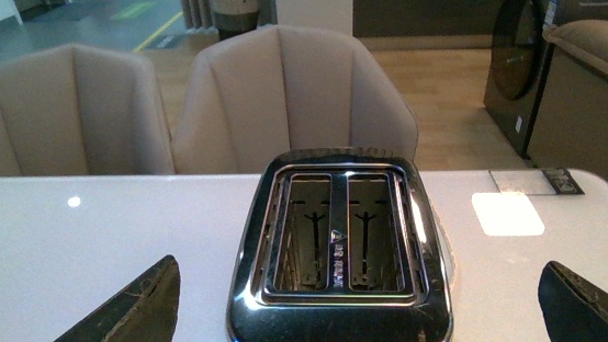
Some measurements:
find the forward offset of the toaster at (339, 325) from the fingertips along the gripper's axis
11.4 cm
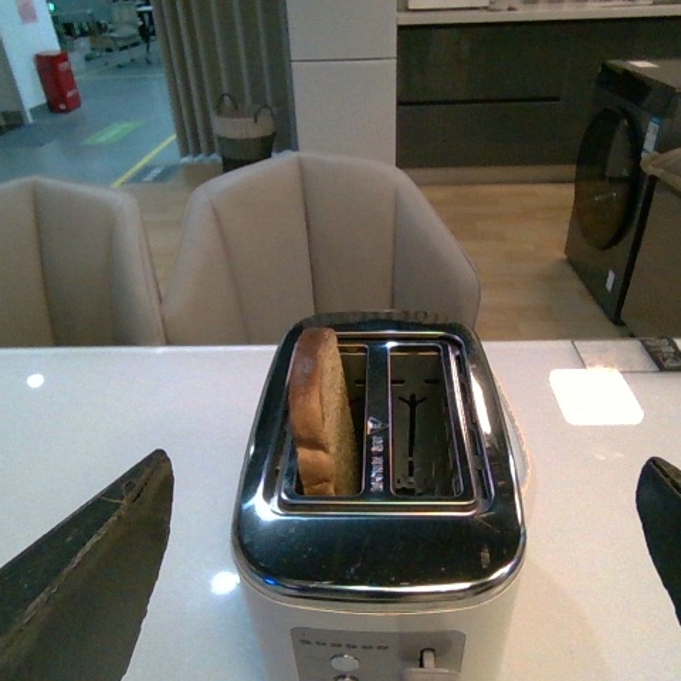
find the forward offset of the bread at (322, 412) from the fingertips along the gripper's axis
17.7 cm
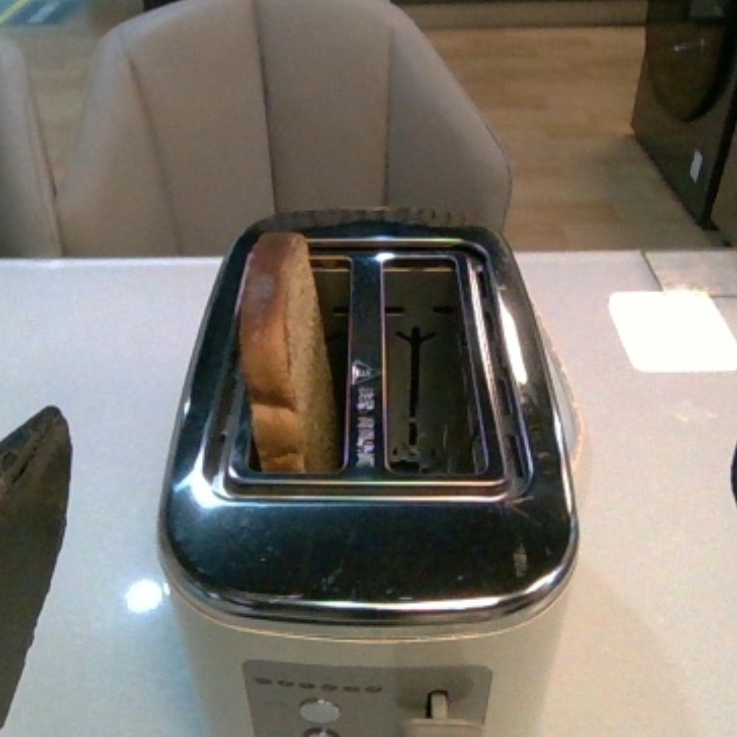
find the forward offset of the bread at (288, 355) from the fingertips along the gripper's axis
17.7 cm
